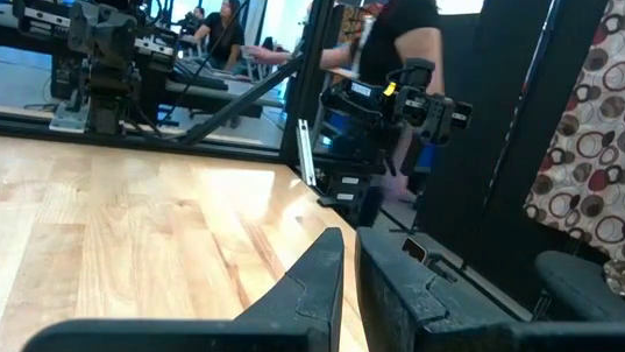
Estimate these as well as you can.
The image puts point column 290, row 107 at a depth of 2.7 ft.
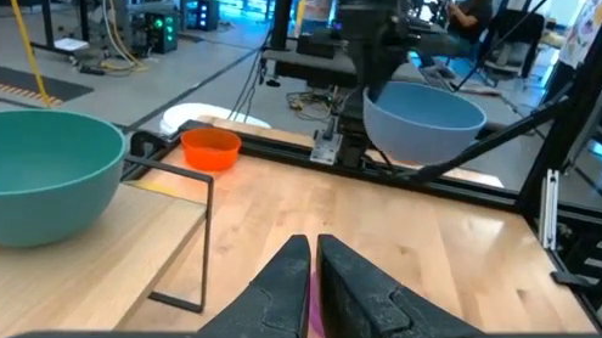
The image puts point column 63, row 66 at a depth of 12.4 ft.
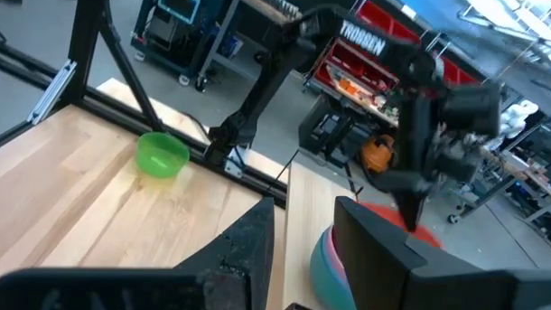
The image puts point column 87, row 17 at a depth of 1.9 ft.
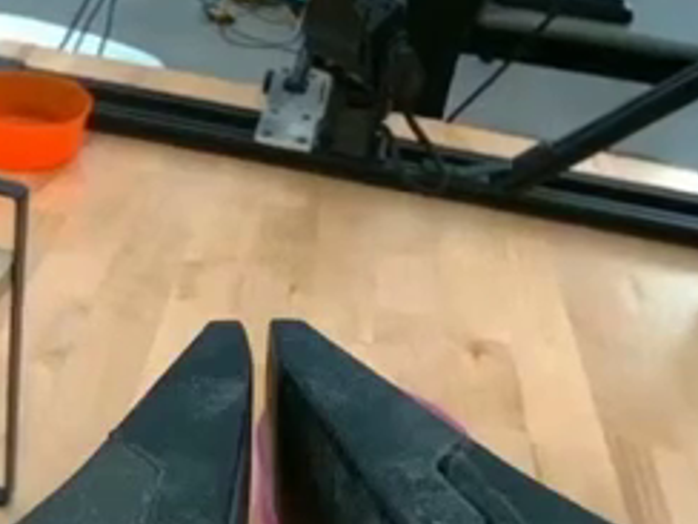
The image puts point column 444, row 310 at a depth of 2.3 ft.
